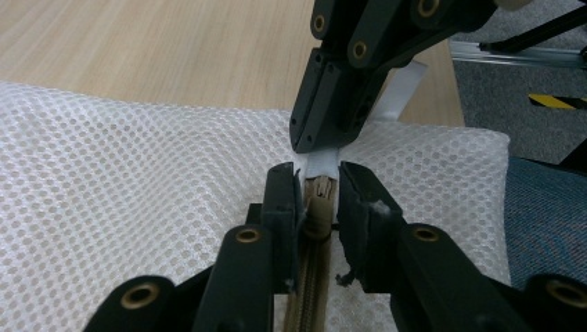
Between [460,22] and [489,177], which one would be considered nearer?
[460,22]

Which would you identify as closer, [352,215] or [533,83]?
[352,215]

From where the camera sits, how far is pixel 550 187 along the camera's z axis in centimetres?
17.1

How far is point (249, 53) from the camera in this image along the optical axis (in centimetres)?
16.2

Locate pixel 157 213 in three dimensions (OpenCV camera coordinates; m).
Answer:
(-0.051, 0.018, 0.113)

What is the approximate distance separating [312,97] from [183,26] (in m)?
0.111

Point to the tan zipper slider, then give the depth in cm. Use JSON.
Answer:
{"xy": [319, 198], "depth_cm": 9.8}

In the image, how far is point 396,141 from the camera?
12.1 centimetres

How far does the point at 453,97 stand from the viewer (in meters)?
0.147

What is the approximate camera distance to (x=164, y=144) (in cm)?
12.8

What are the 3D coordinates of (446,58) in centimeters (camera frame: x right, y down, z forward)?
(8.1, -5.7, 15.8)

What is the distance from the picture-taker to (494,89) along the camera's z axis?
1060mm

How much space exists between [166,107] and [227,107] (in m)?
0.027

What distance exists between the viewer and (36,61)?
0.158 metres

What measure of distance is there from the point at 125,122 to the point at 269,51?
0.081 m

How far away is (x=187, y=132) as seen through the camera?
0.427 ft

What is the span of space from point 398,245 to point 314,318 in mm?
49

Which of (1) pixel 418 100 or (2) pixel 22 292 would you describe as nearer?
(2) pixel 22 292
